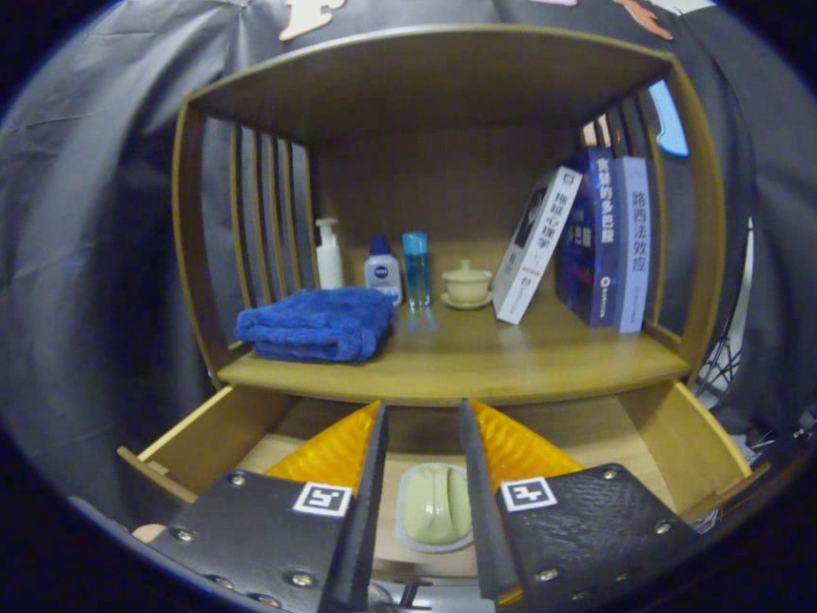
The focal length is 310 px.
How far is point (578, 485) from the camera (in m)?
0.060
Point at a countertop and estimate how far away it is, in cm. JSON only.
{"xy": [474, 359], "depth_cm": 33.2}
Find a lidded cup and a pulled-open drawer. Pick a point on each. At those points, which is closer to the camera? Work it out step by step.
Lidded cup: at (465, 284), depth ≈ 47.9 cm
Pulled-open drawer: at (207, 444), depth ≈ 24.0 cm
Comparison: 24.0 < 47.9
Closer to the camera: pulled-open drawer
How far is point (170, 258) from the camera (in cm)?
59.0
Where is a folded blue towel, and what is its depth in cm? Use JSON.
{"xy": [317, 324], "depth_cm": 32.8}
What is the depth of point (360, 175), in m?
0.565
